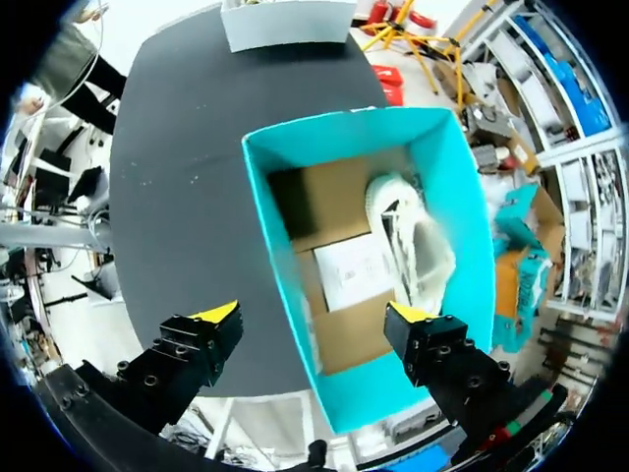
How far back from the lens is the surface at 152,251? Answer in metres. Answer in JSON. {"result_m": 0.313}
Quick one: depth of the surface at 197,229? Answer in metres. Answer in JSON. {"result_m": 0.325}
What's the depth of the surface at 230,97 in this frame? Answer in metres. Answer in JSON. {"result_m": 0.334}
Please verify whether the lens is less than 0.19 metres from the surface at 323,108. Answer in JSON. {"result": false}
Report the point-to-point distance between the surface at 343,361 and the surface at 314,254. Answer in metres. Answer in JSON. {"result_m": 0.217}
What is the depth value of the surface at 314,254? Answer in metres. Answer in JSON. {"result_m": 0.342}
